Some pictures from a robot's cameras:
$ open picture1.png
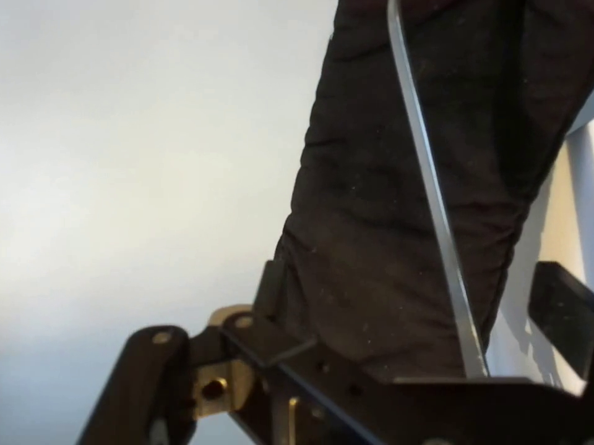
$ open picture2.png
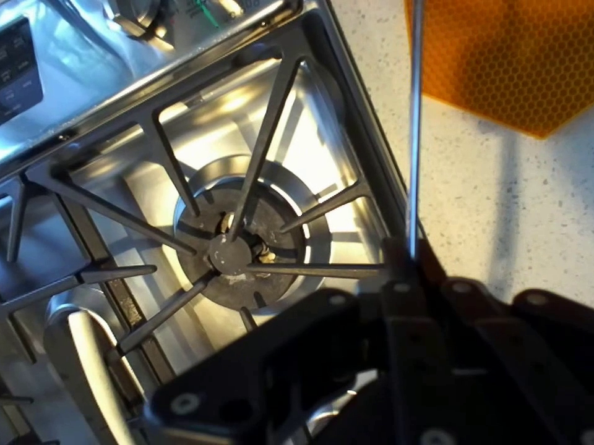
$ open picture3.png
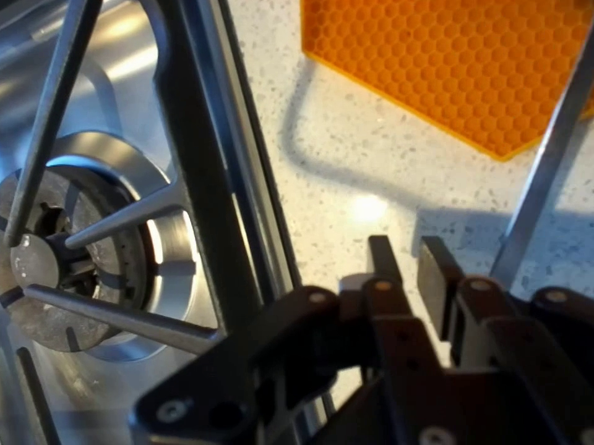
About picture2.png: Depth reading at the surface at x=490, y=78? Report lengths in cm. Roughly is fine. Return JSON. {"result_cm": 32}
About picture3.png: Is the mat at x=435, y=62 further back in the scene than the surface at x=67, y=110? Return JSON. {"result": false}
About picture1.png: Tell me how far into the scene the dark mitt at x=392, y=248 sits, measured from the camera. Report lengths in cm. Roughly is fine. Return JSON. {"result_cm": 25}
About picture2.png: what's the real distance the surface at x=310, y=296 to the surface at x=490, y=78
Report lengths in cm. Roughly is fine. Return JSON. {"result_cm": 27}
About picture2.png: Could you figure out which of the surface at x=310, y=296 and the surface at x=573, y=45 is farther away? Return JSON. {"result": "surface at x=573, y=45"}
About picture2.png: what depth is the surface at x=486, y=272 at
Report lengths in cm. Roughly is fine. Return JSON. {"result_cm": 36}
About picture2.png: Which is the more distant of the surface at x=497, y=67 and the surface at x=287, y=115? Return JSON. {"result": "surface at x=287, y=115"}
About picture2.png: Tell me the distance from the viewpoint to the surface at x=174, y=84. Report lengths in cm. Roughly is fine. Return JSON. {"result_cm": 36}
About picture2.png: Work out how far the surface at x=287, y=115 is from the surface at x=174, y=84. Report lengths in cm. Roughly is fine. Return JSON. {"result_cm": 9}
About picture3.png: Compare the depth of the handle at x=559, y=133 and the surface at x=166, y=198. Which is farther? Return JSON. {"result": "surface at x=166, y=198"}
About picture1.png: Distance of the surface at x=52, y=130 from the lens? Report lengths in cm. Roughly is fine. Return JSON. {"result_cm": 59}
